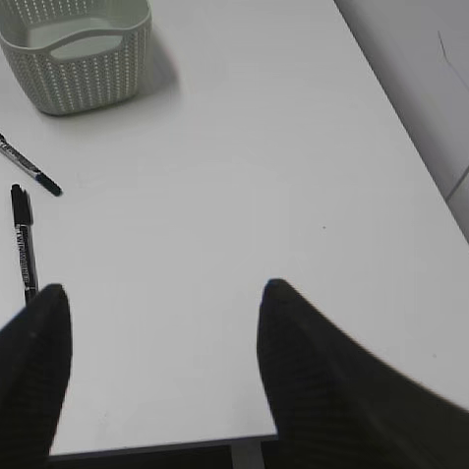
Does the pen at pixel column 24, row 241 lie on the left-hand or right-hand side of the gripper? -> left
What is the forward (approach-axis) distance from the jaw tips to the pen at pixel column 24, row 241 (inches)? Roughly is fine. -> 11
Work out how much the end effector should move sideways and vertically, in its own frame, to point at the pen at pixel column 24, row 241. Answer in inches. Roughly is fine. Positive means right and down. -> -5, 5
